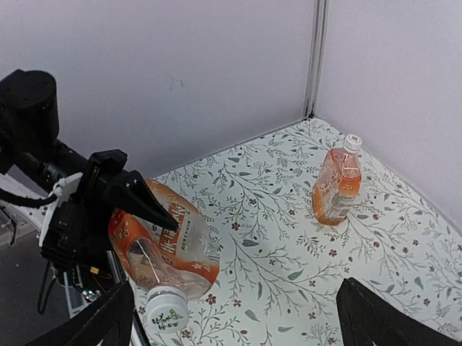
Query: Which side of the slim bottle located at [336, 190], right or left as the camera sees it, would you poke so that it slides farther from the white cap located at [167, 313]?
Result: left
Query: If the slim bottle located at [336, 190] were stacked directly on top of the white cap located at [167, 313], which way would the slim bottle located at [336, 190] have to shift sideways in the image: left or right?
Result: left
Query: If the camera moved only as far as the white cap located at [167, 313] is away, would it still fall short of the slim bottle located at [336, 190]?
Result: yes
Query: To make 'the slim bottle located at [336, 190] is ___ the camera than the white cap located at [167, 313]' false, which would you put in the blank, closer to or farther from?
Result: closer to
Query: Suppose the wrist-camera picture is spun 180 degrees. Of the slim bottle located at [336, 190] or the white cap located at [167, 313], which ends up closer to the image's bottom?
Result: the slim bottle
